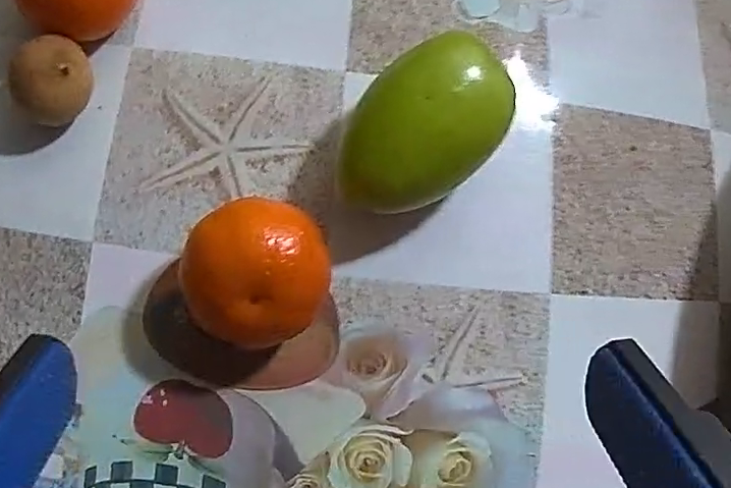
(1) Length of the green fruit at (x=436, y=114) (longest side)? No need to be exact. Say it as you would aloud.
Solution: Two inches.
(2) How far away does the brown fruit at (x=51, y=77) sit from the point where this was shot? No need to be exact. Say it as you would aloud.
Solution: Six inches.
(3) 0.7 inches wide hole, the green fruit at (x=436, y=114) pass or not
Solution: No.
